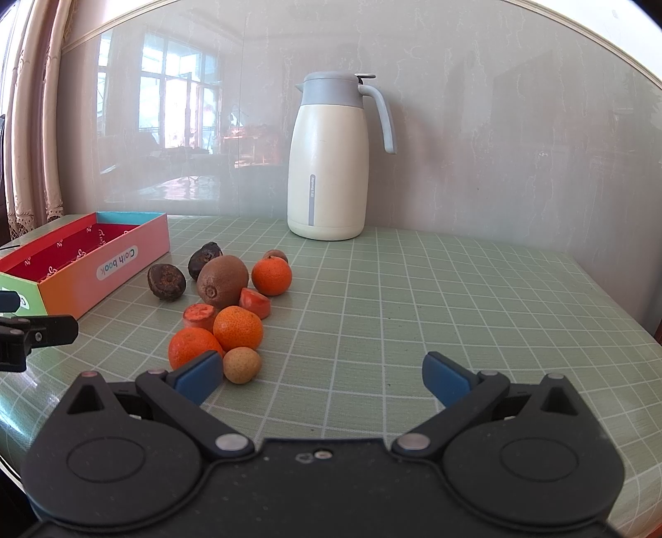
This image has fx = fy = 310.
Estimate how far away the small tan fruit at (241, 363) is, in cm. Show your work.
Actual span: about 2.5 cm
Endpoints: (241, 346), (243, 384)
Span in the image = sqrt((243 - 241)^2 + (384 - 346)^2) = 38 px
Distance = focal length * actual span / span in the image = 310 * 2.5 / 38 = 20.4 cm
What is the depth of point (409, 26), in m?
0.40
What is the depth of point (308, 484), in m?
0.05
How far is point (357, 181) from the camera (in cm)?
44.3
